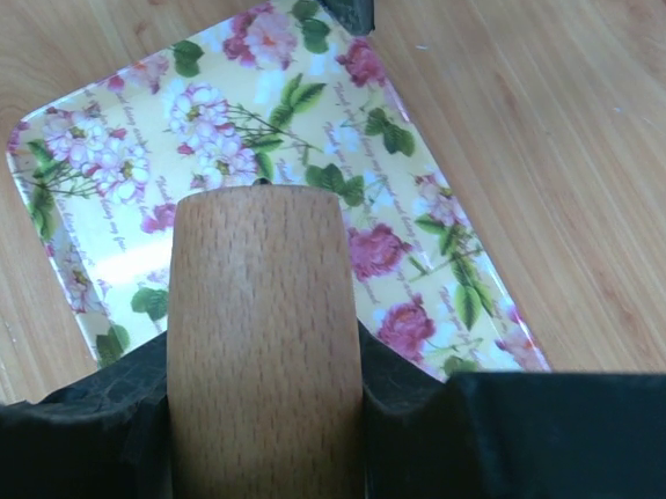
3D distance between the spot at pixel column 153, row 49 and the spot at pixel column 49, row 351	18.9 cm
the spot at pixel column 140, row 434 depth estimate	6.5 cm
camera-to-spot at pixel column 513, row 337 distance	28.4 cm
